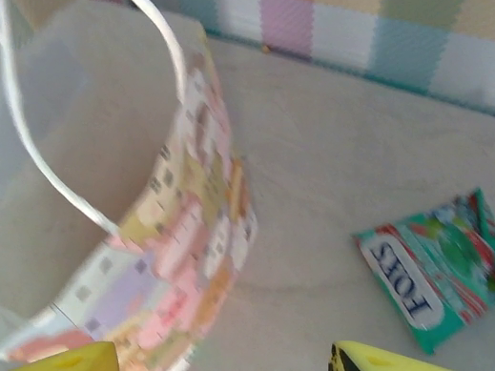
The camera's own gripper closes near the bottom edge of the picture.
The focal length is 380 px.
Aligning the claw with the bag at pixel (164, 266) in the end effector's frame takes 3.2 centimetres to the left and 4.5 centimetres down.
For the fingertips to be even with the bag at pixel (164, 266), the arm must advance 11.1 centimetres.
